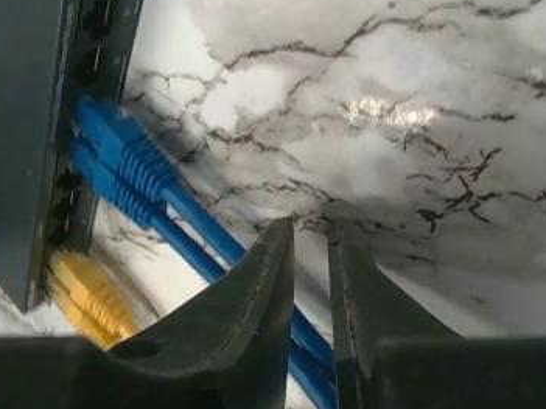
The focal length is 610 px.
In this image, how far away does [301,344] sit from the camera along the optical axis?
0.160 meters

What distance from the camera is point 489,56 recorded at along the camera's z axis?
10.9 centimetres

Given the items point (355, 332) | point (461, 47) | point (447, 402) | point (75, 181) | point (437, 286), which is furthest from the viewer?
point (75, 181)

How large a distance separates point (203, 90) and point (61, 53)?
0.118ft

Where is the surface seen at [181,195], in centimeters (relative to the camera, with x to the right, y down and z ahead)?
(-2.4, -0.3, 16.9)

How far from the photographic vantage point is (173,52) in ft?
0.537

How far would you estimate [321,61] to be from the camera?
0.134m

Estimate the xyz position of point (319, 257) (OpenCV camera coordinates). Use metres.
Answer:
(0.012, 0.014, 0.161)

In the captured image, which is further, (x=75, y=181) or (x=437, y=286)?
(x=75, y=181)

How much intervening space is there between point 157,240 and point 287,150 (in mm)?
74

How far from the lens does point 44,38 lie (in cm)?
15.6

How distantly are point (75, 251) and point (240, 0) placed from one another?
12.4cm

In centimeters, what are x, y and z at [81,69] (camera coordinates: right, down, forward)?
(-5.1, -3.6, 16.6)

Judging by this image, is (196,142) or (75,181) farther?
(75,181)

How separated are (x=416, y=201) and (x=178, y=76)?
0.244ft

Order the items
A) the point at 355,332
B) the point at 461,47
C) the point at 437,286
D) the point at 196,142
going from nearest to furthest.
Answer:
the point at 355,332, the point at 461,47, the point at 437,286, the point at 196,142

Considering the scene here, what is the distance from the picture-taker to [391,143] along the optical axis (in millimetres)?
131

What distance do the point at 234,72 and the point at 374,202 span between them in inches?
1.88

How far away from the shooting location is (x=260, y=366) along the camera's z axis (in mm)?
90

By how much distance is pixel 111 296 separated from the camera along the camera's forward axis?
22.1 cm

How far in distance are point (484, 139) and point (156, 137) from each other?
10.2 centimetres

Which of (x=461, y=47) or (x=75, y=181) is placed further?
(x=75, y=181)

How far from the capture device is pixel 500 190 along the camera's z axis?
0.391ft
